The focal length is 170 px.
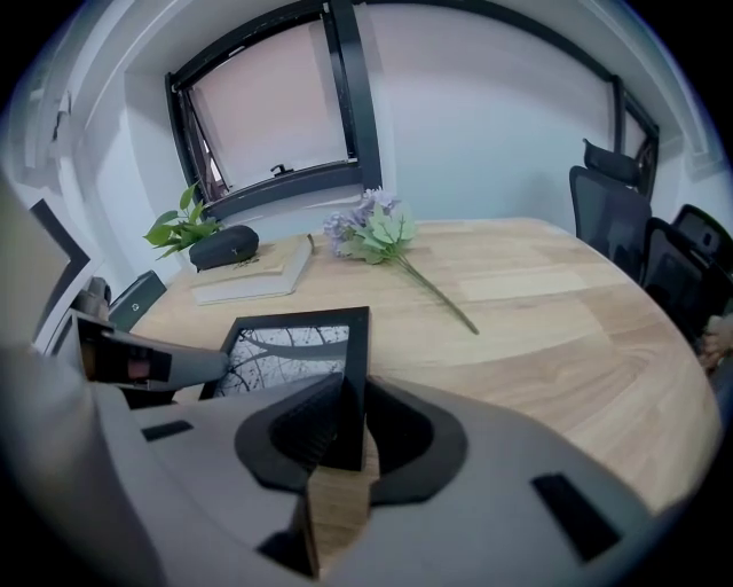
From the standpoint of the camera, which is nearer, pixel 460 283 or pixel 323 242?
pixel 460 283

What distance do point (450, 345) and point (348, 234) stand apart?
8.59 inches

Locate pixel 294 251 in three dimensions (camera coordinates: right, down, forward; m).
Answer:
(-0.104, -0.067, 0.266)

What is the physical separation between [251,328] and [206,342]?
0.11 meters

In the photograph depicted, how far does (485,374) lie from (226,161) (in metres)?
1.30

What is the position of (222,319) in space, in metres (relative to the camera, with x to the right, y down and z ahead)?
(-0.207, 0.039, 0.221)

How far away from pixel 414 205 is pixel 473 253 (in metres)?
0.60

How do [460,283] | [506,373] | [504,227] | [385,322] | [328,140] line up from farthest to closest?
[328,140] > [504,227] > [460,283] > [385,322] > [506,373]

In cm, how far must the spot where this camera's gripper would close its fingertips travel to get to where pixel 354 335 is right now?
3.1

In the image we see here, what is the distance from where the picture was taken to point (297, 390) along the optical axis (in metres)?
0.08

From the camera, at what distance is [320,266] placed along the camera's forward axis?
0.30 meters

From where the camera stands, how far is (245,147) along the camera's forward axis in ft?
2.12

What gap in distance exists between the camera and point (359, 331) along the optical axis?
0.13 metres

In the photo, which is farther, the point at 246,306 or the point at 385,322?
the point at 246,306

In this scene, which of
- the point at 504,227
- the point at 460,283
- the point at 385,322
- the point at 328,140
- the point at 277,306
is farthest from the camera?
the point at 328,140

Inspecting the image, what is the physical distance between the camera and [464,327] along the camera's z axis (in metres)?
0.15

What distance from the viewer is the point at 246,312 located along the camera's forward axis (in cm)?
22.6

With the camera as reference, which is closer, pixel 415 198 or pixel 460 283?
pixel 460 283

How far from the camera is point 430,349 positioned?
0.14 meters

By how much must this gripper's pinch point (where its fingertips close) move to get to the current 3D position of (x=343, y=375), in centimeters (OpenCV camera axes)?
(-0.4, 0.3, 0.4)

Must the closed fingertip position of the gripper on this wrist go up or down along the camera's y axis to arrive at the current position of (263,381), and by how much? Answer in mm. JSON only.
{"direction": "down", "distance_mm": 21}

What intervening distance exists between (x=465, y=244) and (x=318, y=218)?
70.2 centimetres

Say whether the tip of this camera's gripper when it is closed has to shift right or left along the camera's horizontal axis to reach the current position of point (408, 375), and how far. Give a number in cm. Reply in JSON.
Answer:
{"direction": "right", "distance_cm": 4.6}

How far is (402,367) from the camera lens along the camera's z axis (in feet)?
0.44

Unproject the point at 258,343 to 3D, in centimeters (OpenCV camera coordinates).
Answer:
(-9.4, 4.7, 14.5)

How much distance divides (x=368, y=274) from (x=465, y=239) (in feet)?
0.73

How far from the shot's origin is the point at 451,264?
0.802ft
